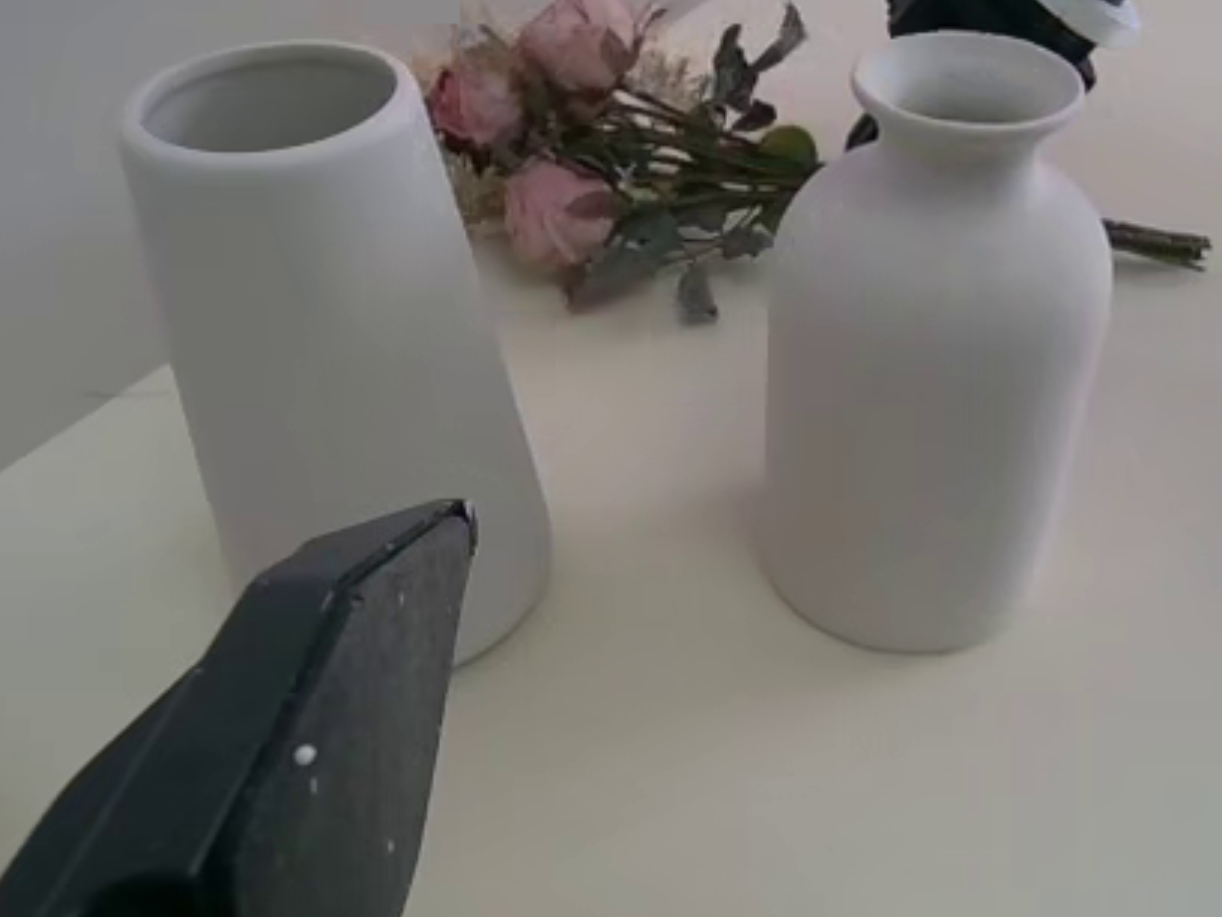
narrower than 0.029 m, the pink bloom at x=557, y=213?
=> no
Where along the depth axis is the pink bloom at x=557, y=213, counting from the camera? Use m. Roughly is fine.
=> 0.42 m
